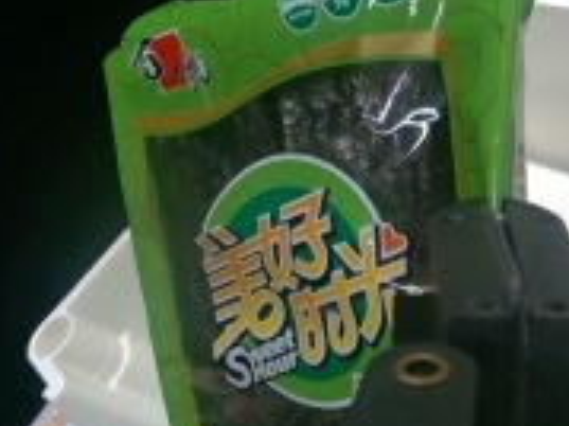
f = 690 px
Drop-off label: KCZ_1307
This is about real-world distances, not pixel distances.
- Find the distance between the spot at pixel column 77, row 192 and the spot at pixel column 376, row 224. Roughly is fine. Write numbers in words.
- ninety-eight centimetres
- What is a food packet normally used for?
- A food packet is normally used to hold food and keep it fresh.
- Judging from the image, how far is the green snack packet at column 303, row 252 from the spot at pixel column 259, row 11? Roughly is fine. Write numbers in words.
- five centimetres
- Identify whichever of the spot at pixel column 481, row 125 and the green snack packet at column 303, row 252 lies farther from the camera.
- the green snack packet at column 303, row 252
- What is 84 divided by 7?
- 12
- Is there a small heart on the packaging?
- Yes, there is a small red heart by the lettering.
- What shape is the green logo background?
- The green background behind the logo is roughly oval.
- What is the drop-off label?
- KCZ_1307
